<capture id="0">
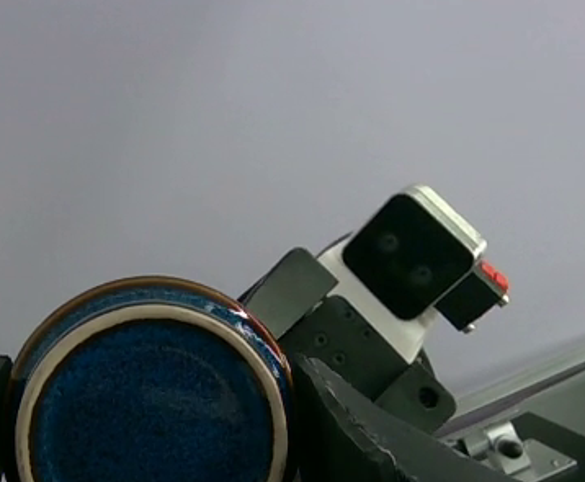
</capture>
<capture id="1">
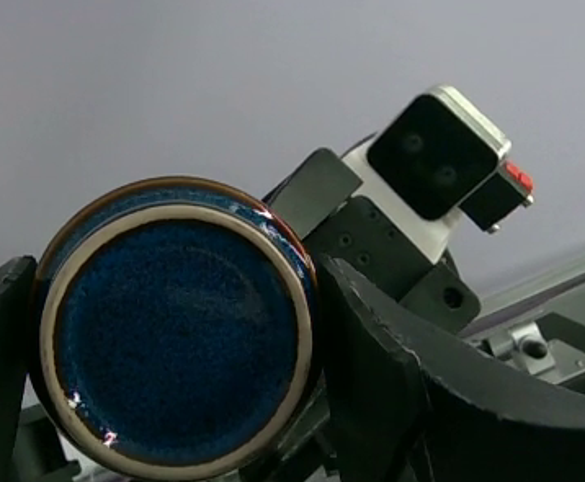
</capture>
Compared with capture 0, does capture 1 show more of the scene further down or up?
Down
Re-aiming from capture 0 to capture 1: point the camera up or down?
Down
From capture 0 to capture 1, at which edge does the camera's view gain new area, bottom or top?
Bottom
